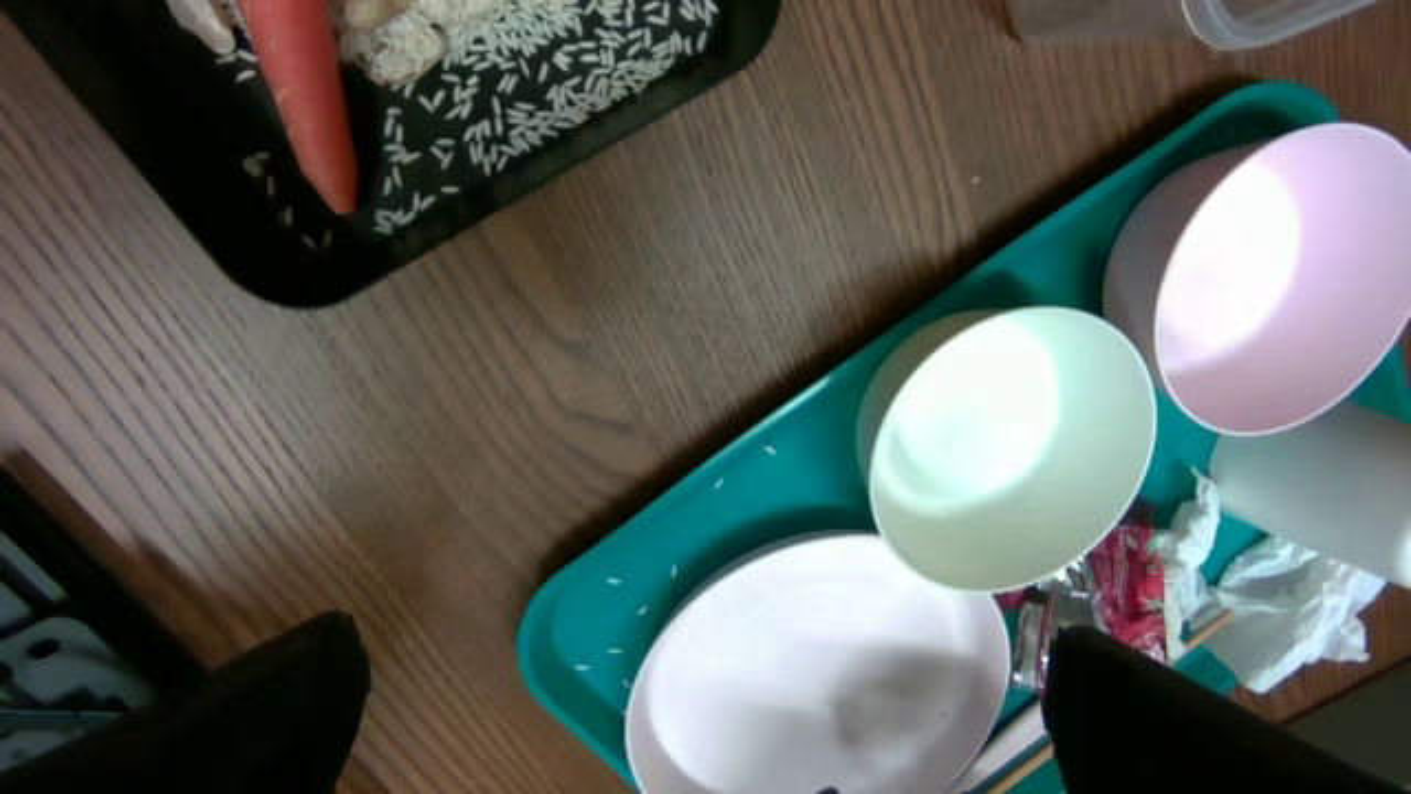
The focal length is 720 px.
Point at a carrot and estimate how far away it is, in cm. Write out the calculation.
Position in the image: (296, 40)
Opposite edges: (281, 109), (343, 95)
Span in pixels = sqrt((343 - 281)**2 + (109 - 95)**2) = 64 px
Real span ~ 1.8 cm
Distance = focal length * real span / span in pixels = 720 * 1.8 / 64 = 20.2 cm
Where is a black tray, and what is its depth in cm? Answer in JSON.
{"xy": [188, 122], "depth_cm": 22.2}
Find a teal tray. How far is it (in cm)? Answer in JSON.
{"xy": [777, 488], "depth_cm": 30.9}
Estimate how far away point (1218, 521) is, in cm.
33.9
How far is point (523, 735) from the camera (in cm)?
33.4
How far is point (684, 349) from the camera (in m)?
0.28
